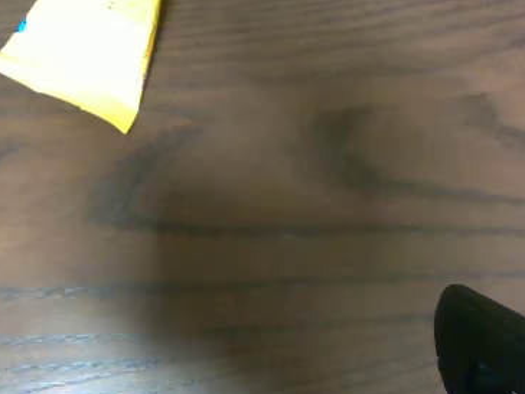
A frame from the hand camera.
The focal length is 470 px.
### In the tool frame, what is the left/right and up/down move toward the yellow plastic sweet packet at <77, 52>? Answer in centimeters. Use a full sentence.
It's 5.4 centimeters left and 2.6 centimeters up in the gripper's frame.

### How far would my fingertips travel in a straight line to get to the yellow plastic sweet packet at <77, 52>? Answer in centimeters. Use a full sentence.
The straight-line distance between the gripper tips and the yellow plastic sweet packet at <77, 52> is 14.4 centimeters.

